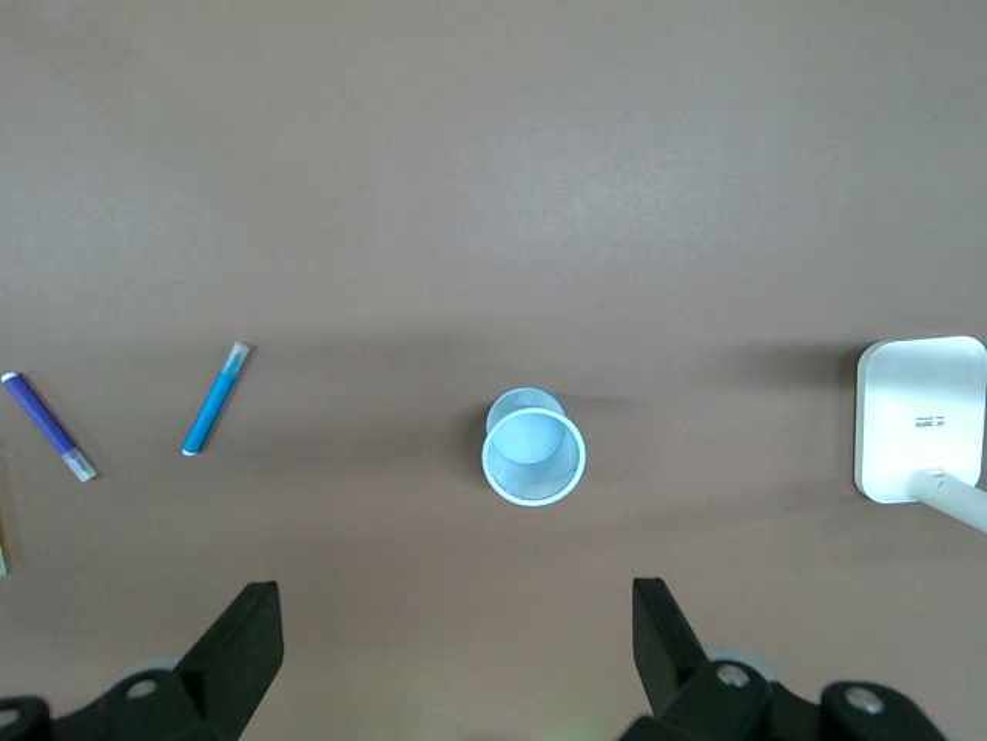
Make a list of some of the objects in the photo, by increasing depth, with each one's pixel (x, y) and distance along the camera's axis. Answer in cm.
white desk lamp: [921, 403], 58.6 cm
blue marker: [219, 391], 59.9 cm
blue marker: [20, 389], 60.4 cm
light blue cup: [532, 454], 61.3 cm

